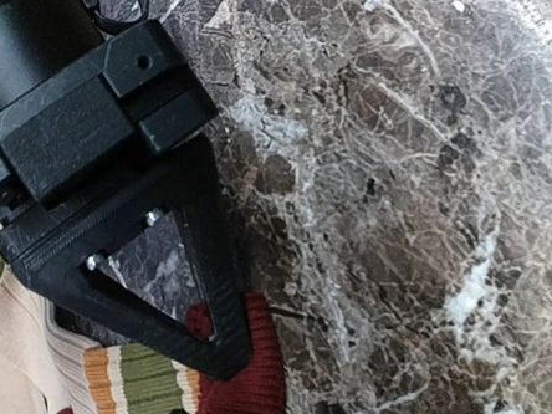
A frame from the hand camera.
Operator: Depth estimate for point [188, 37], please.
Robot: 7.6 inches.
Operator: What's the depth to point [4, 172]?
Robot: 2.9 inches.
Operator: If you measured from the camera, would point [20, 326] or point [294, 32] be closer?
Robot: Point [294, 32].
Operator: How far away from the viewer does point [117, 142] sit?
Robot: 3.3 inches.
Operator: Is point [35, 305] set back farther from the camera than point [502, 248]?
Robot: Yes.
